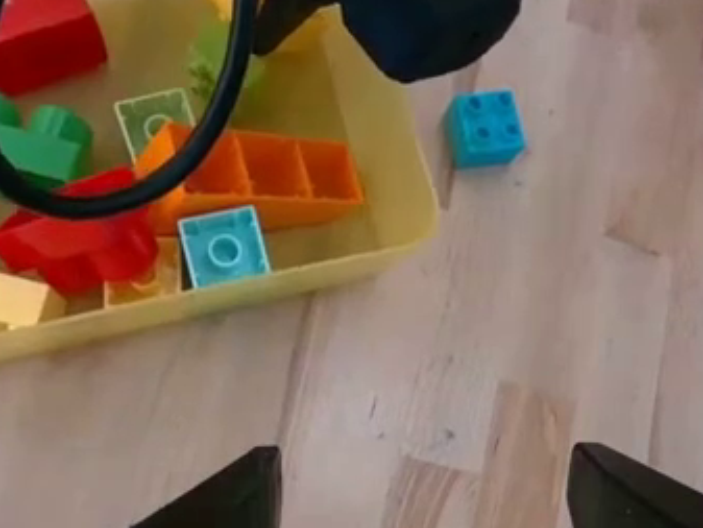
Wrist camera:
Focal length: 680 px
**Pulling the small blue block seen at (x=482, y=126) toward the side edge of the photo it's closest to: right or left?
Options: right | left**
right

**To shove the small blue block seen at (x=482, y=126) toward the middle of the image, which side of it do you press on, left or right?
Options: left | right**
right

